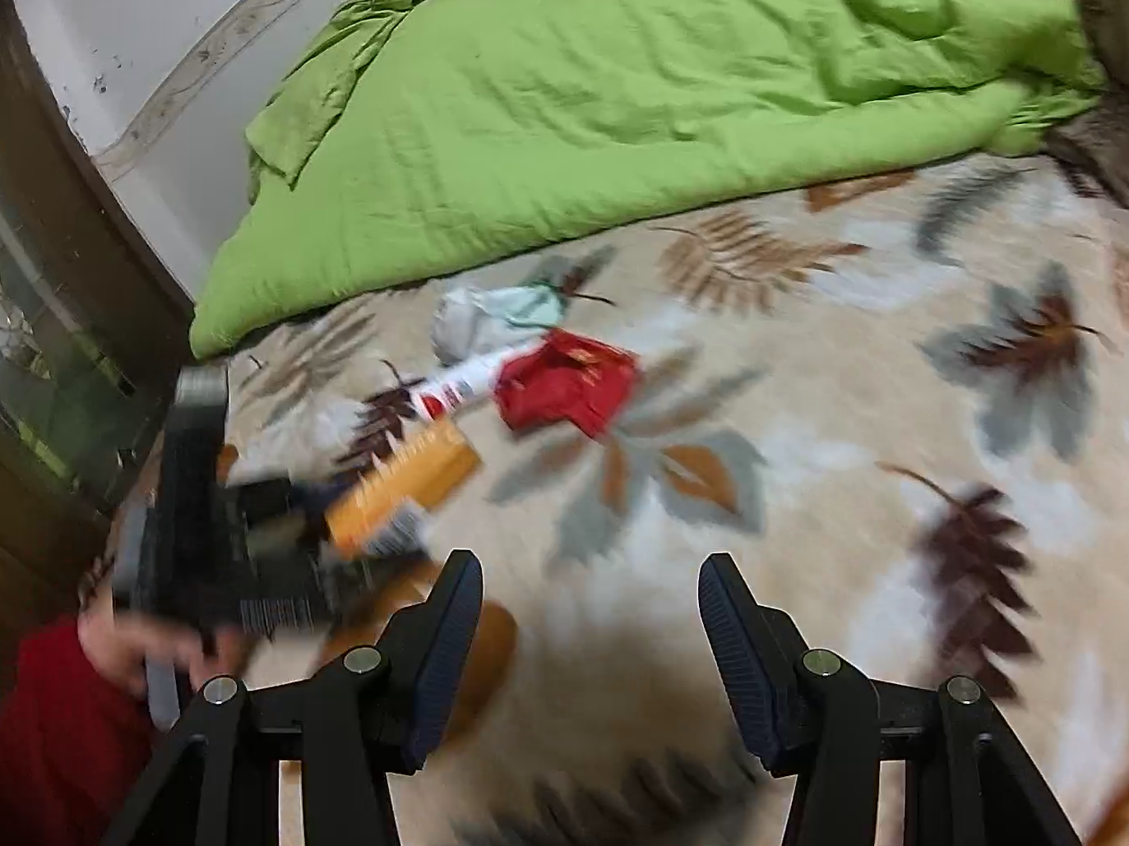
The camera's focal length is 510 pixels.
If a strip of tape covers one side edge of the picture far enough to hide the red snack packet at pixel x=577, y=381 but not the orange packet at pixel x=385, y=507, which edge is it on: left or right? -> Right.
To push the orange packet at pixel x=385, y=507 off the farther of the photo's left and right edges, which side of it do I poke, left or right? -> Left.
